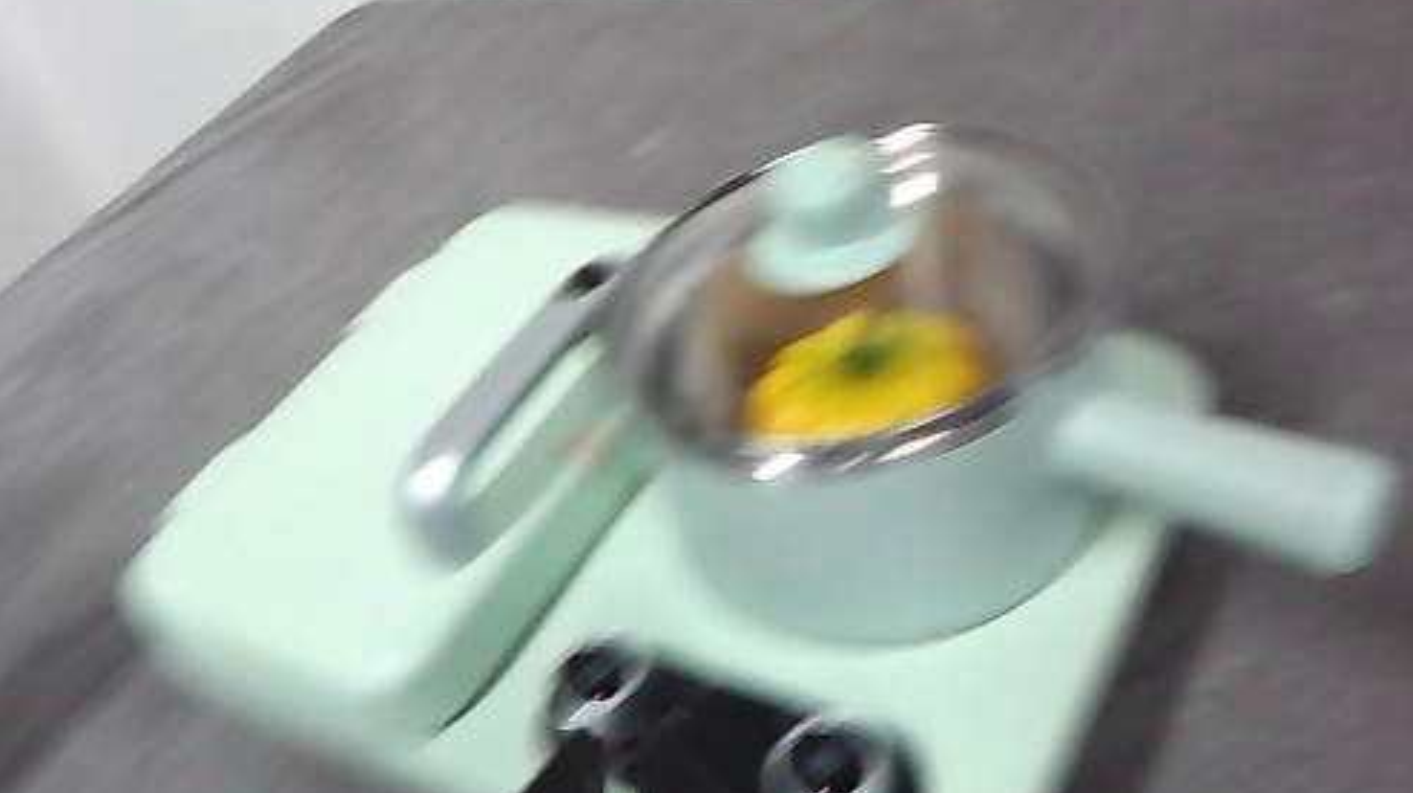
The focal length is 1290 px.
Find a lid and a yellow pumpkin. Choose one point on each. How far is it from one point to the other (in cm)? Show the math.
Lid: pixel (857, 305), depth ≈ 41.6 cm
Yellow pumpkin: pixel (868, 372), depth ≈ 43.6 cm
Offset in the image plane ≈ 2.1 cm
Depth offset = 43.6 - 41.6 = 2.0 cm
Straight-line distance = sqrt(offset in the image plane^2 + depth offset^2) = sqrt(2.1^2 + 2.0^2) = 2.9 cm
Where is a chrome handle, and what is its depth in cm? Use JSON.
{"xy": [435, 501], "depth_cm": 44.3}
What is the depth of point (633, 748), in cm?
41.4
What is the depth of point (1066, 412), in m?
0.37
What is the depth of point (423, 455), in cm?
44.9
